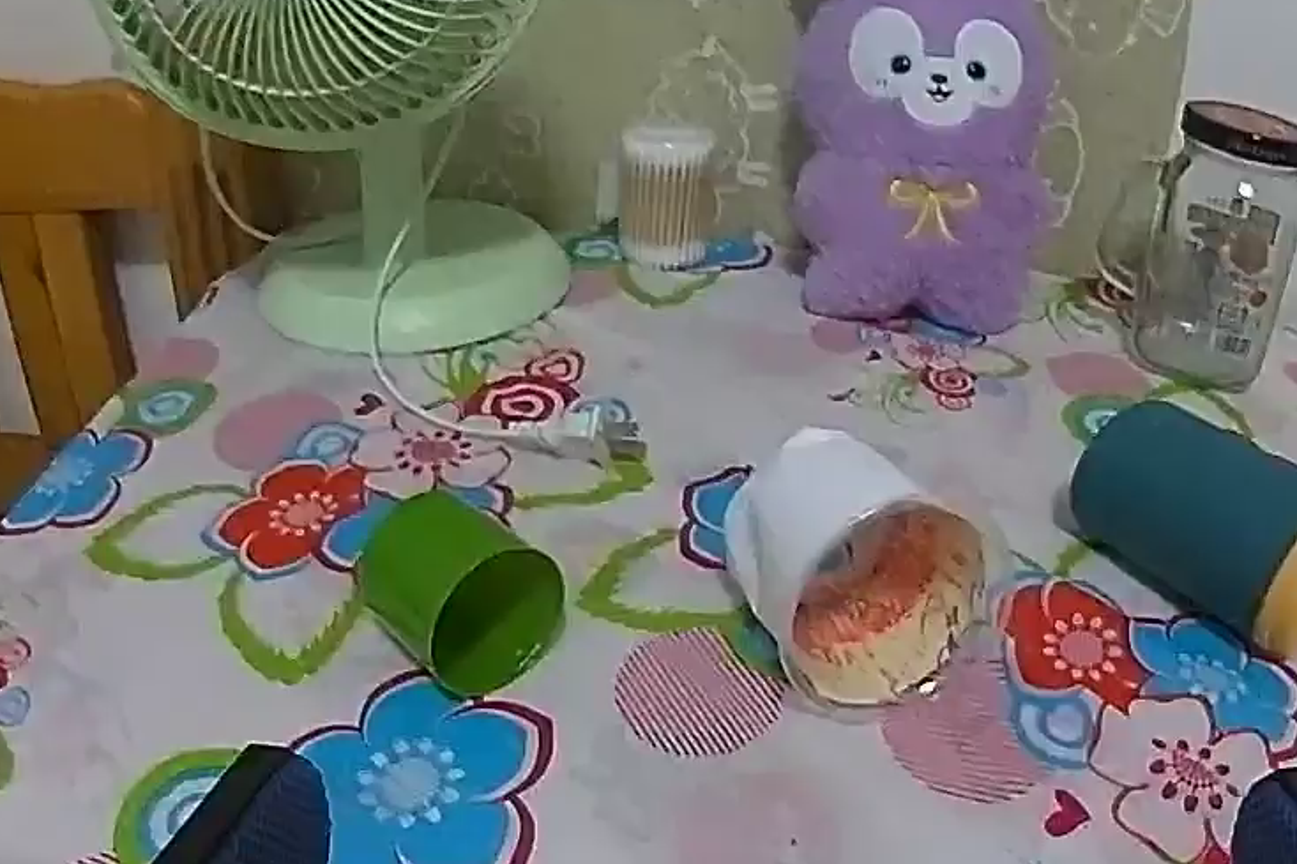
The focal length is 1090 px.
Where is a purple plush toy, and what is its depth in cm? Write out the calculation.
Position in the image: (925, 62)
Edge pixels: (809, 127), (1037, 130)
Apparent size = sqrt((1037 - 809)**2 + (130 - 127)**2) = 228 px
Actual size ~ 12.1 cm
Distance from the camera = focal length * actual size / apparent size = 1090 * 12.1 / 228 = 57.8 cm
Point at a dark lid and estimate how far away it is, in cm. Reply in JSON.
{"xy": [1220, 126], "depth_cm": 49.0}
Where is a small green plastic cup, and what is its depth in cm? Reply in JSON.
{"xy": [455, 573], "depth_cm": 30.9}
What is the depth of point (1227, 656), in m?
0.37
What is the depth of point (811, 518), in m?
0.32
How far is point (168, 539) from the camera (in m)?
0.38
